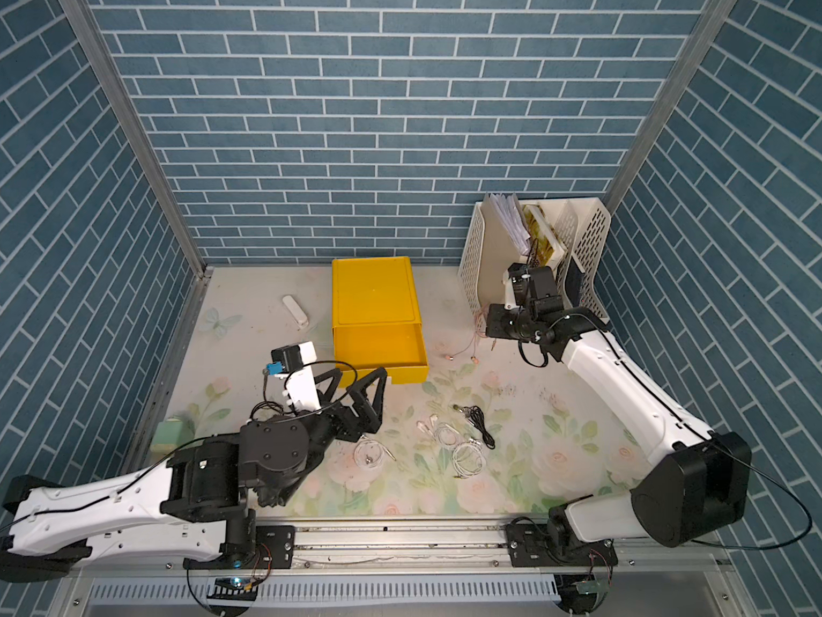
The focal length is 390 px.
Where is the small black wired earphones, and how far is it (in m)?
(474, 413), 0.922 m
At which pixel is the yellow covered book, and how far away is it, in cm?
(547, 248), 91.2 cm
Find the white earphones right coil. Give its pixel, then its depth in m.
(468, 458), 0.858 m
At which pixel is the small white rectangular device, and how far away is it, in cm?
(298, 313), 108.3 cm
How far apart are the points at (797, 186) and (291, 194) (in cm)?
100.3
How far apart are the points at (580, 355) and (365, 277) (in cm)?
48.9
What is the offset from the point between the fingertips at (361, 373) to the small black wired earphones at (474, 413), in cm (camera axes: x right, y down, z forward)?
25.4, 15.5, 33.3
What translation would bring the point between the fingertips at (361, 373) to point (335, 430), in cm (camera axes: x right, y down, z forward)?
-3.0, 6.0, -8.0
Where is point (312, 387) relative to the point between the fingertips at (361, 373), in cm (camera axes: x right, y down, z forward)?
-5.8, 0.1, -9.4
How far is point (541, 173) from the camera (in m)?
1.03
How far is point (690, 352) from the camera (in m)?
0.82
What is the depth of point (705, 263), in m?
0.79
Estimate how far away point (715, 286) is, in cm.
76.0
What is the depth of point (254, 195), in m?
1.07
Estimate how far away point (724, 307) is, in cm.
74.5
